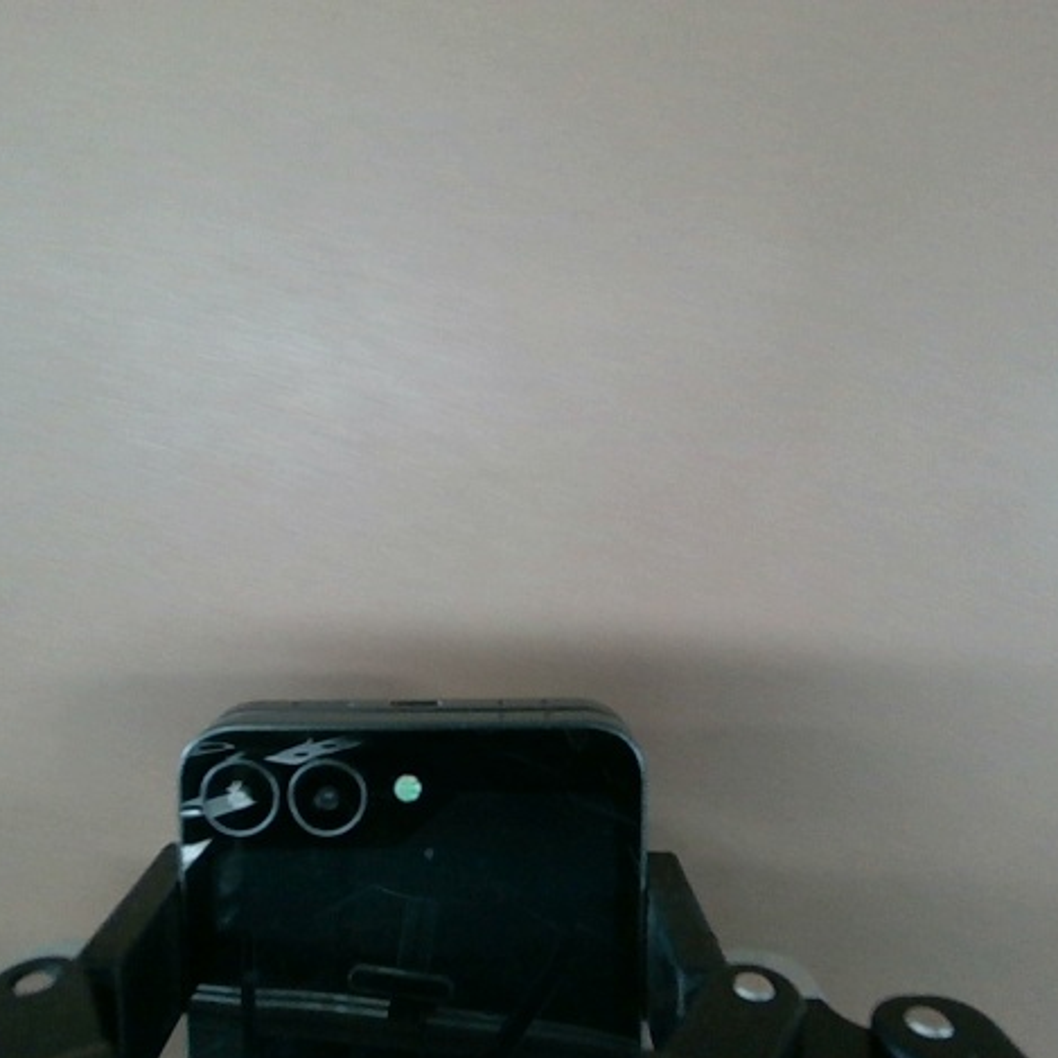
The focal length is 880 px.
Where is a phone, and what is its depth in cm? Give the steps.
Location: (416, 869)
Endpoints: (183, 891), (644, 891)
Size in pixels = 644 - 183 = 461 px
Real size ≈ 7.0 cm
Distance from the camera = focal length × real size / size in pixels = 880 × 7.0 / 461 = 13.4 cm
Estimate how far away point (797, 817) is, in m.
0.194
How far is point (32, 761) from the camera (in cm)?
19.2
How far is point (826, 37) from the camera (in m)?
0.185
